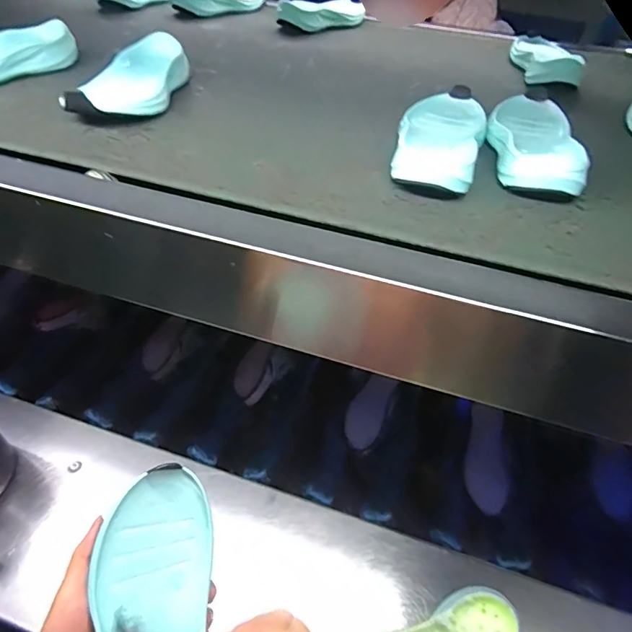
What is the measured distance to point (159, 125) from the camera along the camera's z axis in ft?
1.488

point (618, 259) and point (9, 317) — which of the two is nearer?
point (618, 259)

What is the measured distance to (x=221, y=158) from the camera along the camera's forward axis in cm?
42.5

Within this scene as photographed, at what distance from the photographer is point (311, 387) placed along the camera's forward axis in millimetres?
765

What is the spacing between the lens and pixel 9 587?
20.49 inches

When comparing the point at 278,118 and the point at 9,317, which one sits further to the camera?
the point at 9,317

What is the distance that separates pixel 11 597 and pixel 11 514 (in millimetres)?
104

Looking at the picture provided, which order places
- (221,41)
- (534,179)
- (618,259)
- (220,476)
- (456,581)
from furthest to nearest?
(221,41) → (220,476) → (456,581) → (534,179) → (618,259)

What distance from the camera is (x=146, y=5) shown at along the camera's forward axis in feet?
2.621

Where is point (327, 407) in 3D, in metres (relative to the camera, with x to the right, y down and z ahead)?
(0.019, 0.156, 0.747)

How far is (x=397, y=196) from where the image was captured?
1.251 ft

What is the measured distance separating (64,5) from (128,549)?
0.927 m

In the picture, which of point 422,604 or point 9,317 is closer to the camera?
point 422,604

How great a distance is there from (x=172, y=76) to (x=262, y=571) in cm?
60.0

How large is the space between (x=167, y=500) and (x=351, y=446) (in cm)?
41.8

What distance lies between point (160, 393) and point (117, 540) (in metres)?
0.472

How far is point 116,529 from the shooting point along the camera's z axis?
1.049 ft

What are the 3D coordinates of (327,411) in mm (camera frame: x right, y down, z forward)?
(20, 162, 745)

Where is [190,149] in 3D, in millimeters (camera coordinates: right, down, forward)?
(-120, -160, 423)

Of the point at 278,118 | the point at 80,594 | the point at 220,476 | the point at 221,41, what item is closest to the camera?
the point at 80,594

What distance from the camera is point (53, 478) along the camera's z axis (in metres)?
0.612

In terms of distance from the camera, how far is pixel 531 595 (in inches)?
21.97

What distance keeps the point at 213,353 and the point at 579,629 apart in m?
0.650
